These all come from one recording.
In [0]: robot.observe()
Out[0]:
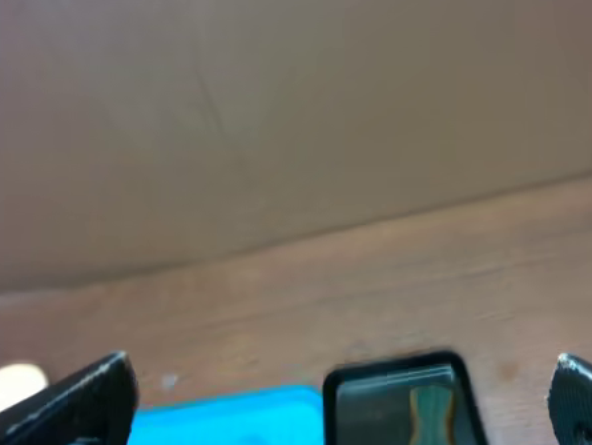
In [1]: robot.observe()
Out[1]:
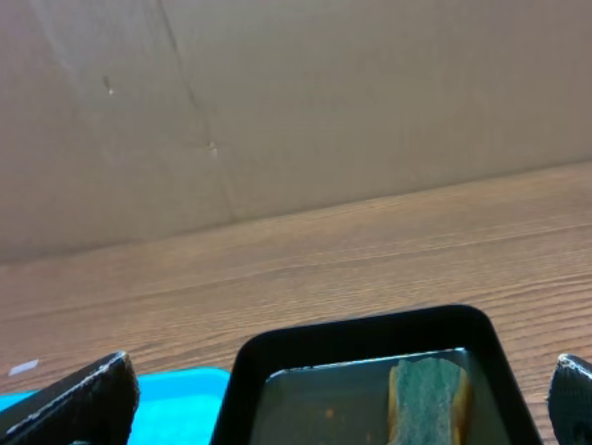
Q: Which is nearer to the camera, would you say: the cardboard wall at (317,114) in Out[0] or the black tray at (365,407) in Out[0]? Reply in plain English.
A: Closer: the black tray
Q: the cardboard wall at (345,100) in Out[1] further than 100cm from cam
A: No.
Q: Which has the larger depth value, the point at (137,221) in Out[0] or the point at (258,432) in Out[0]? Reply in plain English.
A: The point at (137,221) in Out[0], I'd say.
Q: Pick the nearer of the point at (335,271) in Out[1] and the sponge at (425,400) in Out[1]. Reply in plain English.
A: The sponge at (425,400) in Out[1] is closer to the camera.
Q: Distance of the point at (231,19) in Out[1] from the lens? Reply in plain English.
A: 53.6cm, roughly.
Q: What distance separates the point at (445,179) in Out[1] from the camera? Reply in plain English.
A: 61.3cm.
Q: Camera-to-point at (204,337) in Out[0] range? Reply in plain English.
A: That's 74.5cm.
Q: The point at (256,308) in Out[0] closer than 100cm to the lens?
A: Yes.
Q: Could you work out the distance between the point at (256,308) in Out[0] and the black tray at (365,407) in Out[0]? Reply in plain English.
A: Just about 26.6cm.
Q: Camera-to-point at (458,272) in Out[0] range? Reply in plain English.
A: Roughly 68.1cm from the viewpoint.
